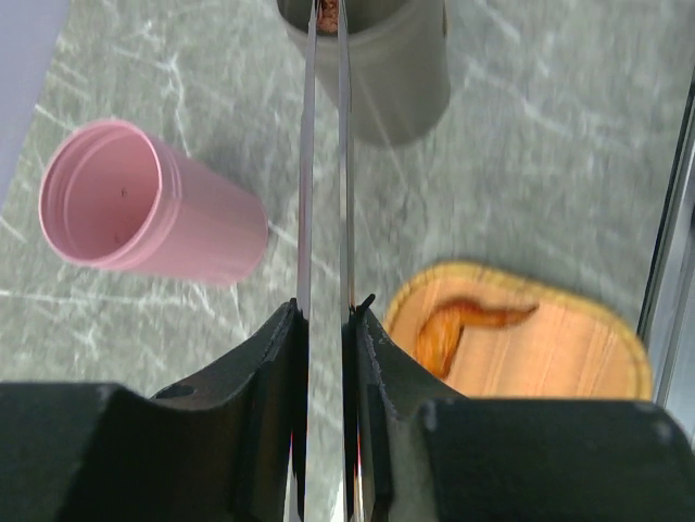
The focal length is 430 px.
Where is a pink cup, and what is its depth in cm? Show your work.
Pixel: (126, 203)
Edge pixels: (42, 184), (265, 216)
Span in the image = sqrt((265 - 42)^2 + (216 - 184)^2) = 225 px
Real span: about 18.0 cm
Depth = focal length * real span / span in the image = 430 * 18.0 / 225 = 34.4 cm
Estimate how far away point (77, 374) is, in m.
0.465
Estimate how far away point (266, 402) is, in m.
0.087
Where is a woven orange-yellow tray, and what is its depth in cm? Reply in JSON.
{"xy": [572, 350], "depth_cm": 32.2}
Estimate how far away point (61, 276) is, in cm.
49.0
